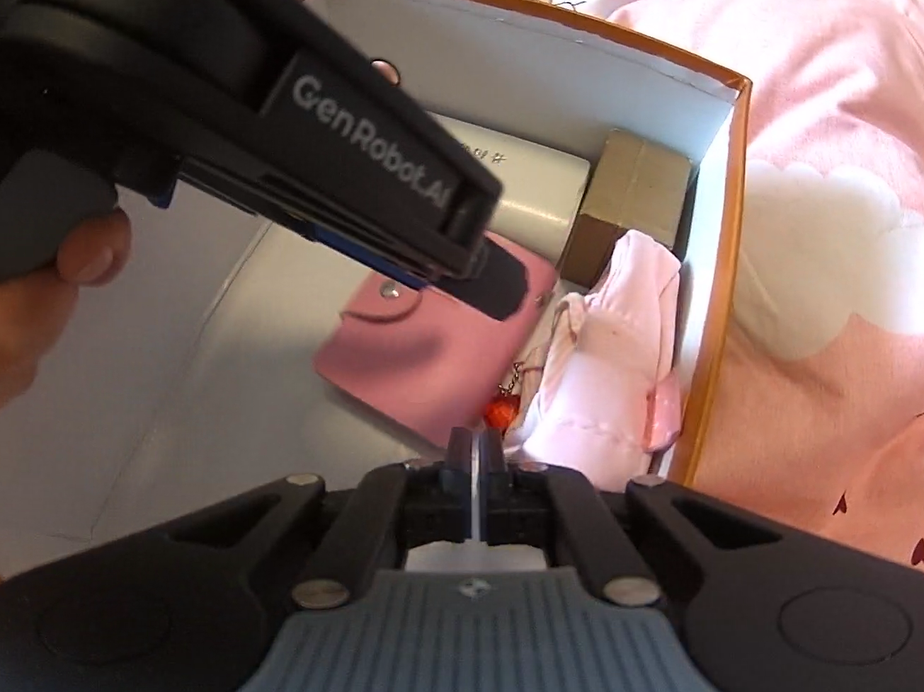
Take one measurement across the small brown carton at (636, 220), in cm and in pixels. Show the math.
Actual span ≈ 4.4 cm
Edge pixels: (581, 200), (677, 236)
Span in the image = sqrt((677 - 581)^2 + (236 - 200)^2) = 103 px
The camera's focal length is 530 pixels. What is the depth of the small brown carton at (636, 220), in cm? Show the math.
Distance = focal length * actual span / span in the image = 530 * 4.4 / 103 = 22.6 cm
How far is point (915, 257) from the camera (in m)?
0.193
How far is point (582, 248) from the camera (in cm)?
23.8
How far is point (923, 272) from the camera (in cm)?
18.8
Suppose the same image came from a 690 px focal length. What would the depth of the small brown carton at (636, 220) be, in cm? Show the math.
Distance = focal length * actual span / span in the image = 690 * 4.4 / 103 = 29.5 cm
